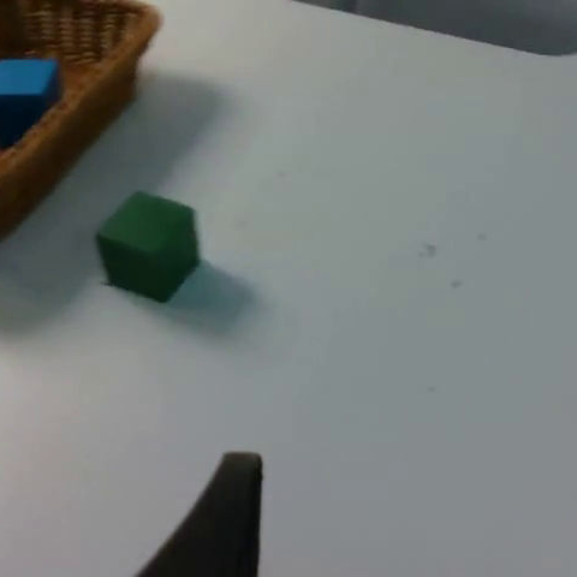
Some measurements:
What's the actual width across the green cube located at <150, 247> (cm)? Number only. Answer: 7.8
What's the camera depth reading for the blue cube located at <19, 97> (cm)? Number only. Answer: 57.7
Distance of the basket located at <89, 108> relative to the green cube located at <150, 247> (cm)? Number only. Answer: 18.1
